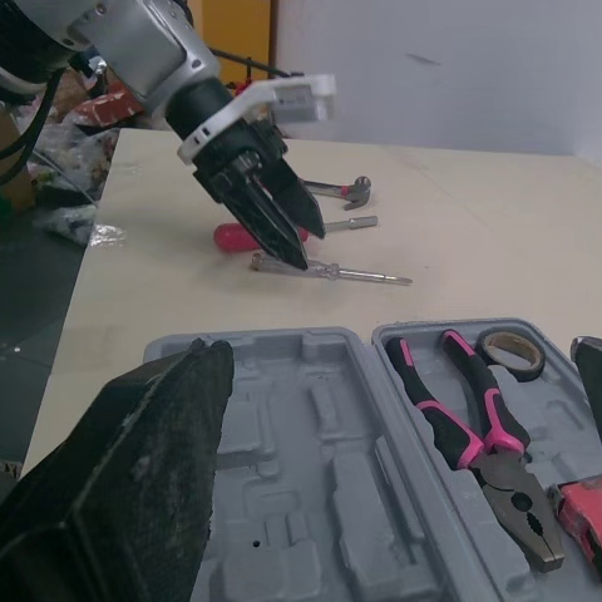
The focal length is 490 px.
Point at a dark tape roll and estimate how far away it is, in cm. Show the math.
Position in the image: (513, 344)
Edge pixels: (482, 336), (542, 371)
Apparent size = √((542 − 482)² + (371 − 336)²) = 69 px
Real size ≈ 4.2 cm
Depth = focal length × real size ÷ apparent size = 490 × 4.2 ÷ 69 = 29.8 cm
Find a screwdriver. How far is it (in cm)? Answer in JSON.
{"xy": [231, 237], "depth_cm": 38.9}
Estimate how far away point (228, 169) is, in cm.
31.6
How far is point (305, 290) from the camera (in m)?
0.360
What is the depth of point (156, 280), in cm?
34.5
